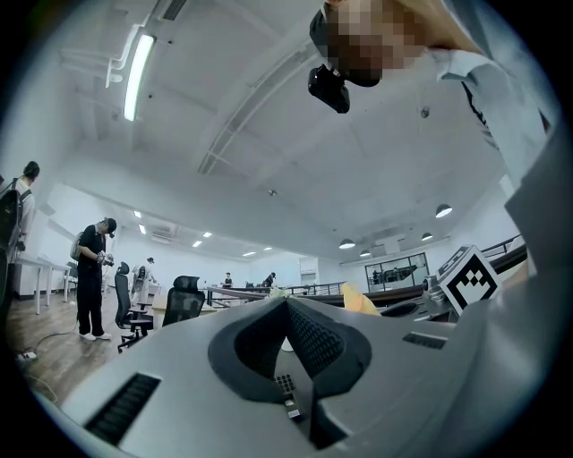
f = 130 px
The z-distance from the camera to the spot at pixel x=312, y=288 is 4763 mm.
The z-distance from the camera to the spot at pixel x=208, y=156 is 2194 mm.
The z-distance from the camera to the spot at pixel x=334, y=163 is 2819 mm.
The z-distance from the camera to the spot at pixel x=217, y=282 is 5002 mm.
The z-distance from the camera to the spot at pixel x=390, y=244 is 5028 mm.
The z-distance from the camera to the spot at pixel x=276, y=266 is 5152 mm.
